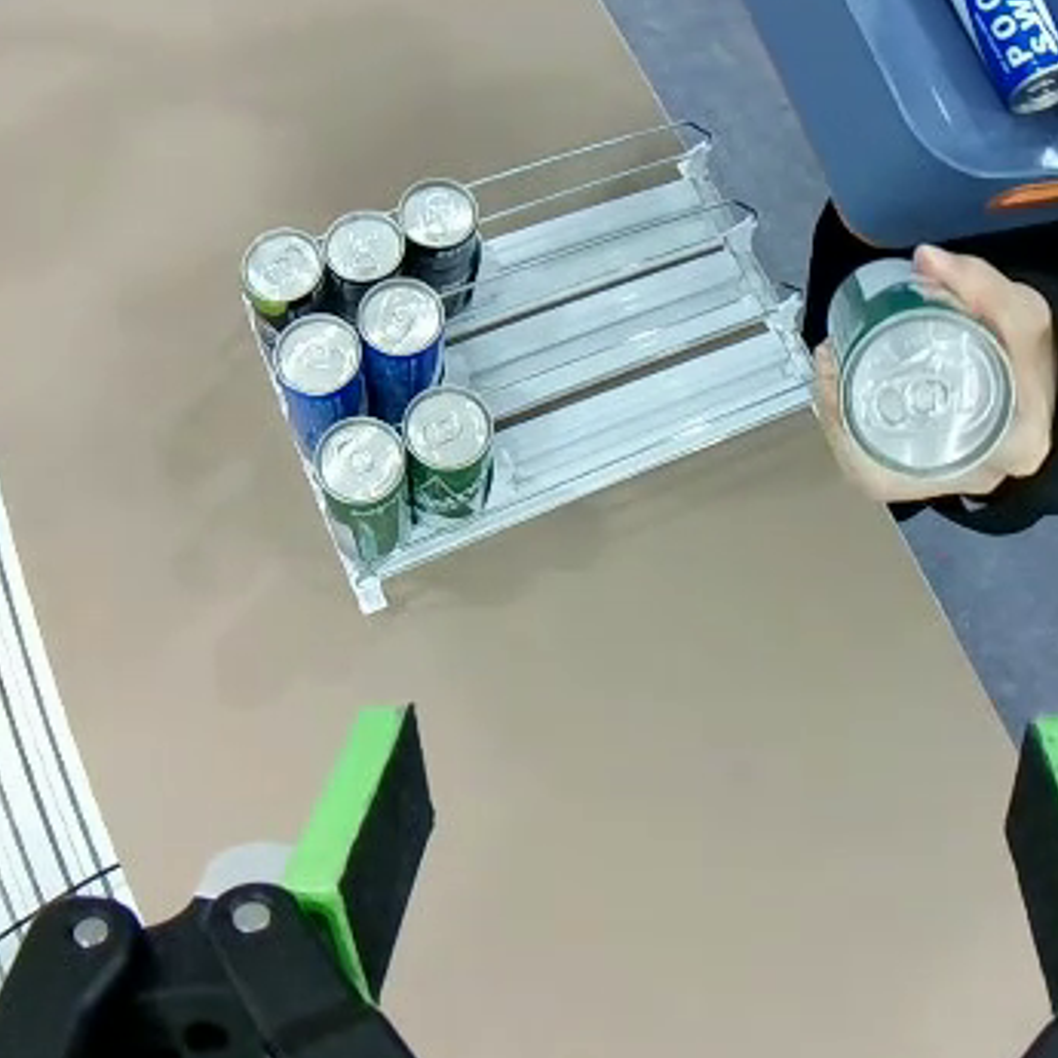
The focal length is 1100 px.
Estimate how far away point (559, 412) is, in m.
0.780
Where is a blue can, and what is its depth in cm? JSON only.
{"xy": [998, 4], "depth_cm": 60.2}
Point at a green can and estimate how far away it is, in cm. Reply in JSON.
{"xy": [357, 458], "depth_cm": 59.8}
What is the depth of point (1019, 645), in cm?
179.4
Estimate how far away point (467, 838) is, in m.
0.666
